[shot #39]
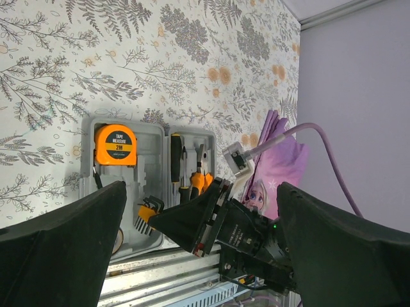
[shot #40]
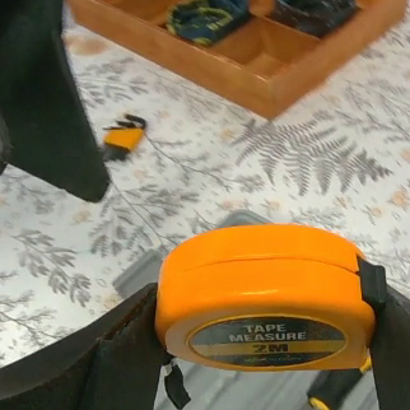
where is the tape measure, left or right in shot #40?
right

